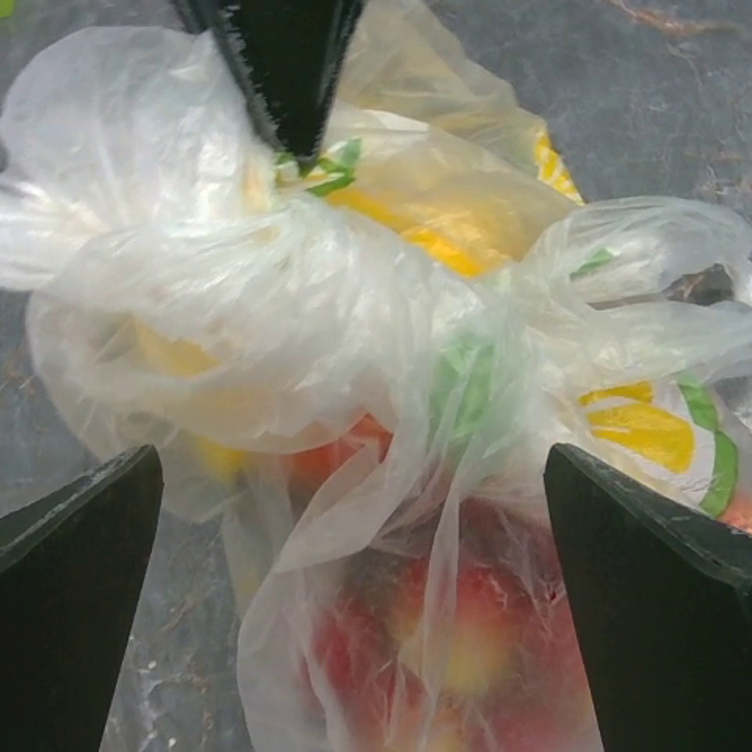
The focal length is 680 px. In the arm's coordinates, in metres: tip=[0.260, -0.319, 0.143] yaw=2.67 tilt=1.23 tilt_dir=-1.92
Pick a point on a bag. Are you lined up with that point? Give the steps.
Bag: pixel (353, 336)
Going straight down, the gripper lands at: (467, 527)
Error right in the image ≈ 0.006 m, after correcting for the viewing angle (in raw pixels, the point is left of the landing spot)
Error up in the image ≈ 0.024 m
Image right, in the arm's axes = (cos(yaw), sin(yaw)) = (cos(2.67), sin(2.67)) = (-0.891, 0.454)
Image up, in the arm's axes = (-sin(yaw), cos(yaw)) = (-0.454, -0.891)
Move = error right × image right + error up × image up = 0.006 × (-0.891, 0.454) + 0.024 × (-0.454, -0.891) = (-0.016, -0.019) m
Target = tip + move = (0.260, -0.319) + (-0.016, -0.019) = (0.244, -0.338) m
Length of the move = √((-0.016)² + (-0.019)²) = 0.025 m
Lined up (within 0.02 m)? 0.025 ≥ 0.02, so no
